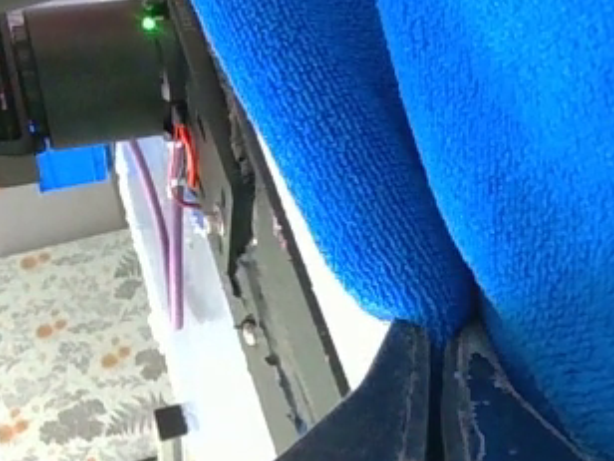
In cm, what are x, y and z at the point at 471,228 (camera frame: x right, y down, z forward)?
(2.5, 0.0, 12.7)

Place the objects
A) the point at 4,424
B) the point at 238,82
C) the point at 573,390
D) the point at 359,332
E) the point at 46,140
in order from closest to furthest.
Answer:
the point at 573,390, the point at 238,82, the point at 359,332, the point at 46,140, the point at 4,424

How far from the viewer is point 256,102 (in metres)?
0.15

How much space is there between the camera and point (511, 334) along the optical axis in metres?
0.12

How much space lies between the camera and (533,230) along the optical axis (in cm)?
11.5

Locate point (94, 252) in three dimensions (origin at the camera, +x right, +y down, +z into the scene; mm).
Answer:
(-527, 55, 2308)

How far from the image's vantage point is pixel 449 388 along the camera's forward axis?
0.11m

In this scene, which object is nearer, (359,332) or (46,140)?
(359,332)

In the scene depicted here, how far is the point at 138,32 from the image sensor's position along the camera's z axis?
0.39 m

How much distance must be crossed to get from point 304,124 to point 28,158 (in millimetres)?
256

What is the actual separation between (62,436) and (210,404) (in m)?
1.58

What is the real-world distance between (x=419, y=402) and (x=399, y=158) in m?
0.05

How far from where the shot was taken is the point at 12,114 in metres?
0.37

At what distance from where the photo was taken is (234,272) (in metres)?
0.39

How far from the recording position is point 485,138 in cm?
12.4

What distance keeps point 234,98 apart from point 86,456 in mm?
1823

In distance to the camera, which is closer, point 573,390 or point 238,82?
point 573,390

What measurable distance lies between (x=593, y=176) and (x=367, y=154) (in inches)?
1.90

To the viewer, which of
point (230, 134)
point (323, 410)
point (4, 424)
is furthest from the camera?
point (4, 424)

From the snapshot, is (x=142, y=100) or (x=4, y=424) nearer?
(x=142, y=100)

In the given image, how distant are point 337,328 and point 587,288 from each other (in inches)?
6.72

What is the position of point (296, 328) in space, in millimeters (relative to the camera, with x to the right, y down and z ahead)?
(-3, 36, 324)

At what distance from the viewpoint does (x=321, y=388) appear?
307 mm
